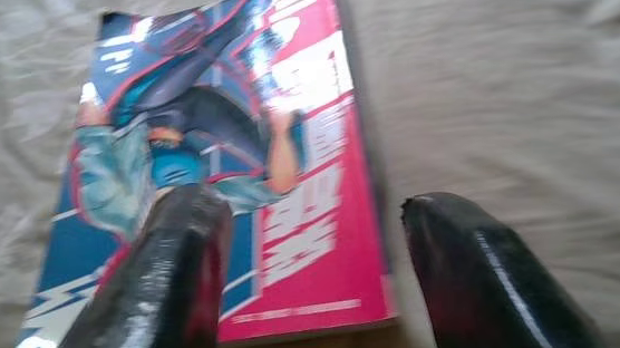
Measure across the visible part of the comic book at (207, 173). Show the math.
Physical size: about 14.6 cm
Edge pixels: (60, 197), (364, 148)
Apparent size = sqrt((364 - 60)^2 + (197 - 148)^2) = 308 px
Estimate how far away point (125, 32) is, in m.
0.270
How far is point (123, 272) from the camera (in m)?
0.064
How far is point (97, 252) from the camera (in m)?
0.195
